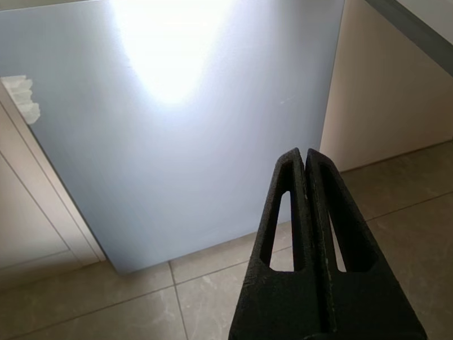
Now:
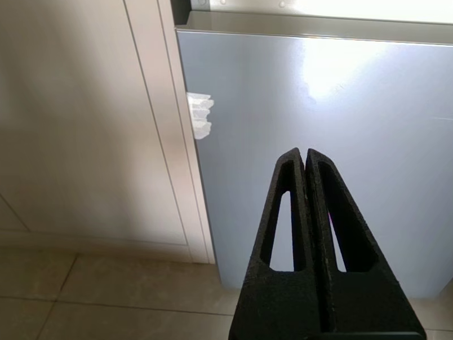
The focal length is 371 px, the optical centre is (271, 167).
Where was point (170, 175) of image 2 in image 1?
[20, 178]
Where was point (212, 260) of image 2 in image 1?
[101, 256]
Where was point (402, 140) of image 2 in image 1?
[217, 75]
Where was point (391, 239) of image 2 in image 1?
[250, 170]
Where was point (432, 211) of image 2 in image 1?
[270, 134]
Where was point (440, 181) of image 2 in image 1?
[264, 105]
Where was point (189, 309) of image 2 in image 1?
[93, 309]
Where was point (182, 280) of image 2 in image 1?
[77, 287]
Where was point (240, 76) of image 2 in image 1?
[48, 48]
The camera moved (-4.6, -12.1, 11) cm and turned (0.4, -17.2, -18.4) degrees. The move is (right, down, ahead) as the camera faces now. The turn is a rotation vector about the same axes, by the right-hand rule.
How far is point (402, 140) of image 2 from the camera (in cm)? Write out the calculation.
Same point in image 1: (217, 75)
Lens distortion: small
With the camera's turn undone = (217, 75) rotated by (-0.4, 17.2, 18.4) degrees = (359, 82)
Parallax in y = 82 - 140 = -58 px
Pixels from centre = 82 - 167 = -85 px
Depth = (focal length * move down - pixels from centre * move ahead) / parallax = (371 * (-12.1) - (-85) * 11) / (-58) = (-4489.1 - (-935)) / (-58) = -3554.1 / (-58) = 61.3 cm
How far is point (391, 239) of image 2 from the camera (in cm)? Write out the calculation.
Same point in image 1: (250, 170)
Lens distortion: small
With the camera's turn undone = (250, 170) rotated by (-0.4, 17.2, 18.4) degrees = (361, 184)
Parallax in y = 184 - 239 = -55 px
Pixels from centre = 184 - 167 = 17 px
Depth = (focal length * move down - pixels from centre * move ahead) / parallax = (371 * (-12.1) - 17 * 11) / (-55) = (-4489.1 - 187) / (-55) = -4676.1 / (-55) = 85.0 cm
